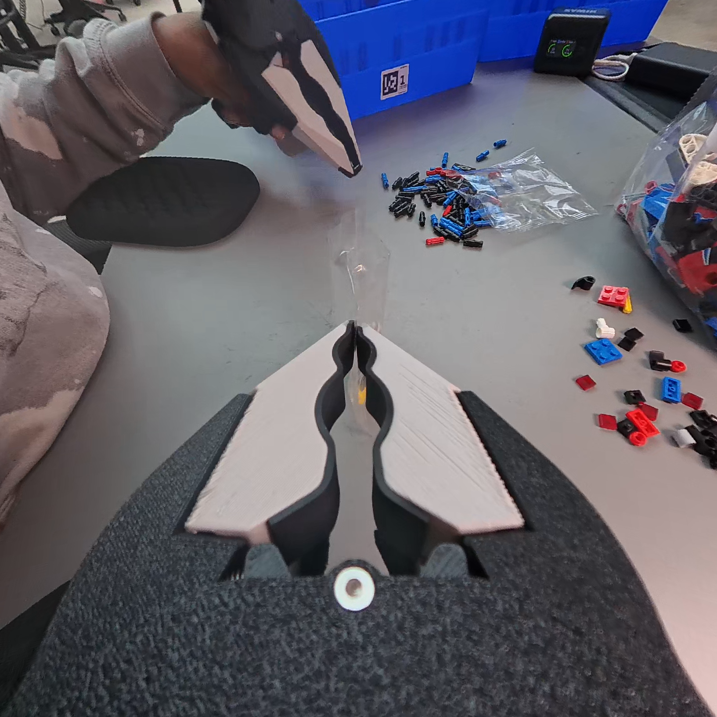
Input: How far does the spot at pixel <313, 265> lie from the point of view of this shot? Give it in centimeters. Number only.
Output: 30.3
Input: Depth estimate for the spot at pixel <629, 96>, please. Give it in centimeters. Number only.
Output: 44.5
Input: depth of the spot at pixel <686, 398>
Give it in centimeters. Number only.
Output: 21.0
Input: Who's closer to the camera, the spot at pixel <495, 386> or the spot at pixel <208, 71>?
Output: spot at pixel <495, 386>
Input: What distance separates the spot at pixel <241, 422> from the camera? Give it in centimeters. Number only.
Output: 8.6
Input: Estimate the distance that separates the spot at pixel <495, 386> and the spot at pixel <241, 422>. Give it in centimeters. Number only.
Output: 18.1
